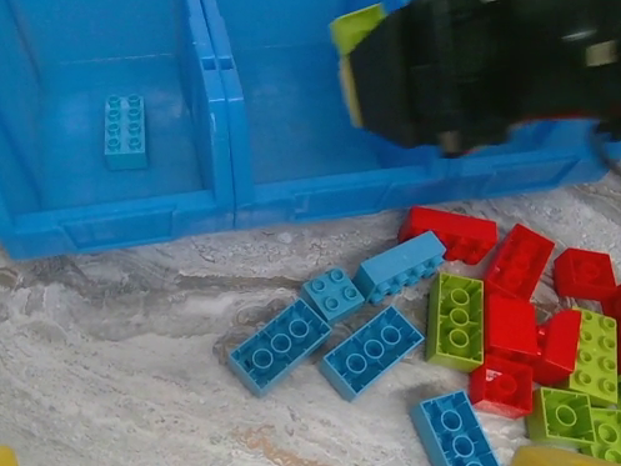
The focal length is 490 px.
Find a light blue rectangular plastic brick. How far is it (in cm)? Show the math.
Position in the image: (273, 351)
Edge pixels: (240, 380), (318, 315)
Size in pixels = √((318 − 240)² + (380 − 315)²) = 102 px
True size ≈ 6.8 cm
Distance from the camera = focal length × true size ÷ size in pixels = 490 × 6.8 ÷ 102 = 32.7 cm
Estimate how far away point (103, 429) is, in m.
0.31
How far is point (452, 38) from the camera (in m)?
0.19
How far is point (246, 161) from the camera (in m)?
0.31
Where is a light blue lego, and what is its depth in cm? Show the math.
Position in the image: (415, 260)
Edge pixels: (358, 289), (442, 245)
Size in pixels = √((442 − 358)² + (289 − 245)²) = 95 px
True size ≈ 6.8 cm
Distance from the camera = focal length × true size ÷ size in pixels = 490 × 6.8 ÷ 95 = 35.1 cm
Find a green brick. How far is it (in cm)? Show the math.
Position in the image: (454, 347)
Edge pixels: (454, 275), (454, 369)
Size in pixels = 369 − 275 = 94 px
True size ≈ 6.7 cm
Distance from the camera = focal length × true size ÷ size in pixels = 490 × 6.7 ÷ 94 = 34.9 cm
